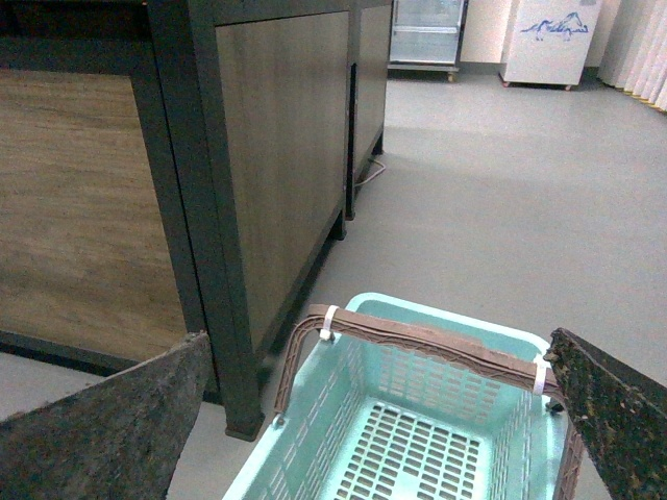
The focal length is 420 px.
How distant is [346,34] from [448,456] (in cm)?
86.1

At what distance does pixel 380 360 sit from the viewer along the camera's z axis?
659mm

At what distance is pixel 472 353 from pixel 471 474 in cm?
31.6

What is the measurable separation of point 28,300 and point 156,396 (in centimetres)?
69.8

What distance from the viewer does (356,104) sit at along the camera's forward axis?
110.6 cm

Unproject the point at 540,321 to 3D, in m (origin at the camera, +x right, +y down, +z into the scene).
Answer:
(0.441, 0.139, 0.881)

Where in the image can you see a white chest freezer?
(542, 38)

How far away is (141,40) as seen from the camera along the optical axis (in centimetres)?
36.3

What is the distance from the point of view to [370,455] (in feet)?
2.02

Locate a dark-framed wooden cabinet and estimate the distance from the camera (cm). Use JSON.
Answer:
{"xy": [260, 156], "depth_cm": 53.4}

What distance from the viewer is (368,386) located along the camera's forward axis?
689 millimetres

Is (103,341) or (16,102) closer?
(16,102)

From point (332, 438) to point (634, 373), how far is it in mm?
560

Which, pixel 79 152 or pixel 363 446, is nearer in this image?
pixel 79 152

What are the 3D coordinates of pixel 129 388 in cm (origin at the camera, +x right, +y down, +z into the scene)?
(-3.6, 2.3, 7.3)

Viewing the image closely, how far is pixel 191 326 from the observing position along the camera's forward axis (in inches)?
21.24

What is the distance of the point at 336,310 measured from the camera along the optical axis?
43.5 cm

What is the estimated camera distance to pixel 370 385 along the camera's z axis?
2.262ft

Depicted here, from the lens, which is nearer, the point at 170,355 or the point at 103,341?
the point at 170,355
